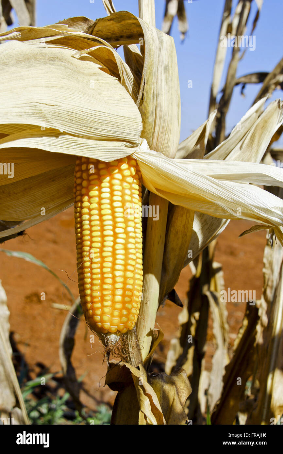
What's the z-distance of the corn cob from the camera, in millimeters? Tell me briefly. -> Close to 369 millimetres.
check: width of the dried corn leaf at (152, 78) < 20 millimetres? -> no
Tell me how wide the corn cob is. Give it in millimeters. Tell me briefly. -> 50 millimetres, roughly.
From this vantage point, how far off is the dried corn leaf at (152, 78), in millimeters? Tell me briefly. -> 392 millimetres, roughly.
